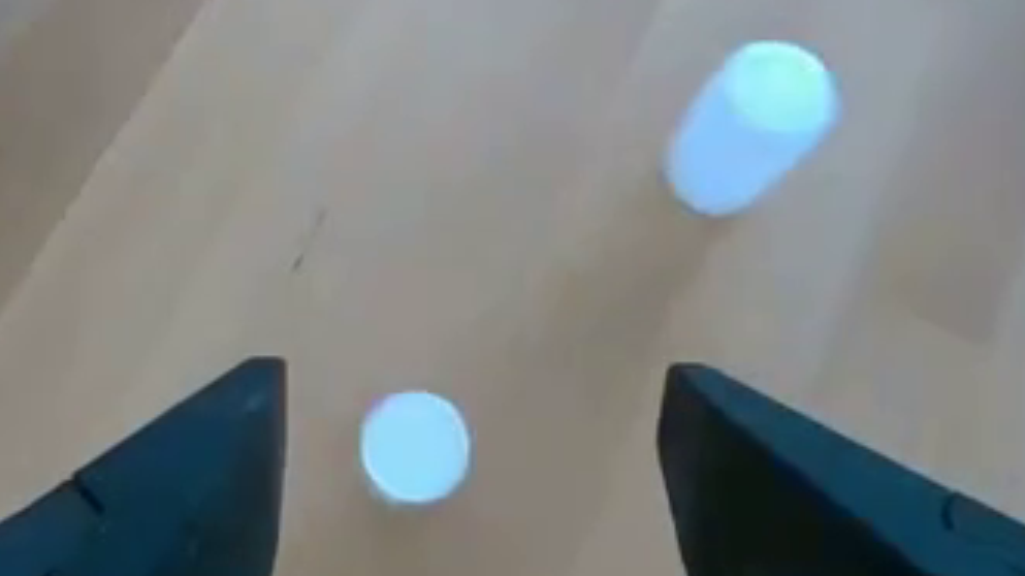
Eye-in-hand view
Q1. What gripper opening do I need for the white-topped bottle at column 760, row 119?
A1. 1.4 inches

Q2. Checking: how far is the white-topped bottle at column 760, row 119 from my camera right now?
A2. 10.8 inches

